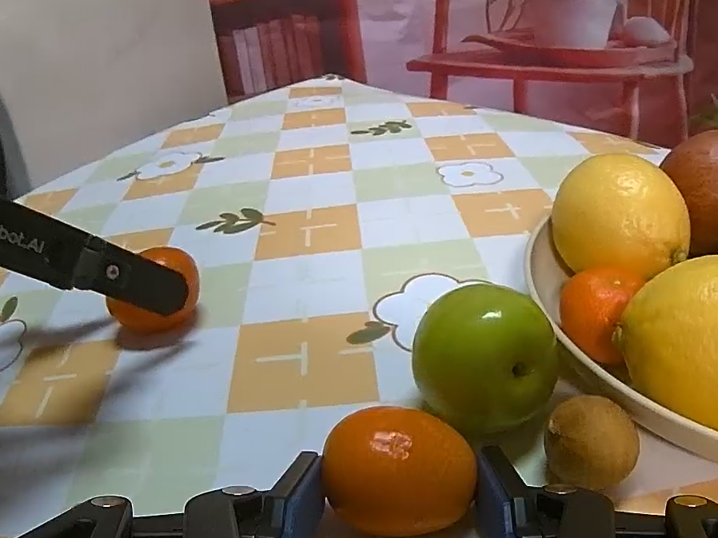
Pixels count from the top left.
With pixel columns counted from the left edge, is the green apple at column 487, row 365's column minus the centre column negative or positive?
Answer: Positive.
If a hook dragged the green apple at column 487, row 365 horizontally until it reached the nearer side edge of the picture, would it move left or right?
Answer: Right.
